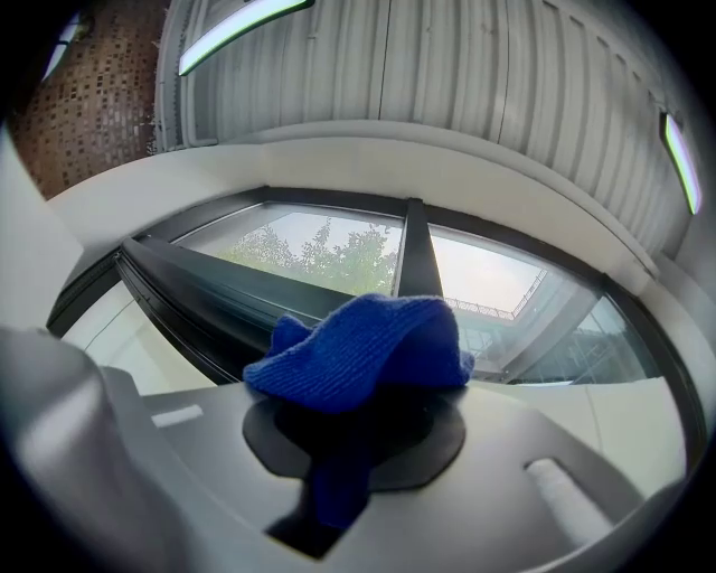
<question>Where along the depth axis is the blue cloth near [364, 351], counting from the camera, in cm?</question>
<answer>6.7cm.</answer>
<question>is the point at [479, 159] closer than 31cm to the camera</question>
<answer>No.</answer>
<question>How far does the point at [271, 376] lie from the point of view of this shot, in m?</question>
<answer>0.068m.</answer>
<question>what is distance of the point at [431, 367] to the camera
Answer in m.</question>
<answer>0.080m.</answer>
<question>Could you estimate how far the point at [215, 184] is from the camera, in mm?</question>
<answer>634mm.</answer>
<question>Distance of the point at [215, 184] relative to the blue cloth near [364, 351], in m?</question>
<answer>1.057m.</answer>
